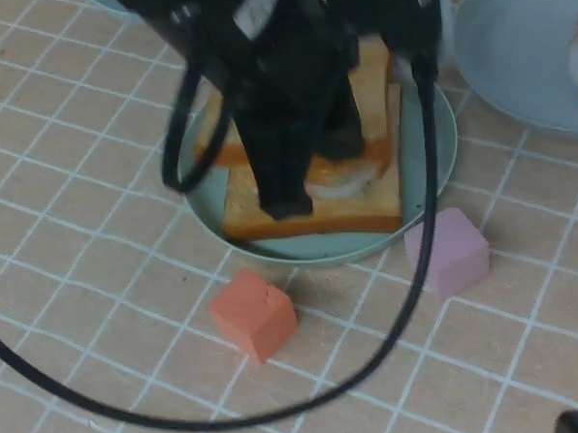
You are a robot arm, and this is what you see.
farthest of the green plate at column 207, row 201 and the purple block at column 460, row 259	green plate
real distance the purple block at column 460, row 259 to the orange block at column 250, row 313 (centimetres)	12.4
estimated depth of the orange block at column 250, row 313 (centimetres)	50.9
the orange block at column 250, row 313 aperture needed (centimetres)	4.7
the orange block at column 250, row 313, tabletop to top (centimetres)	3.5
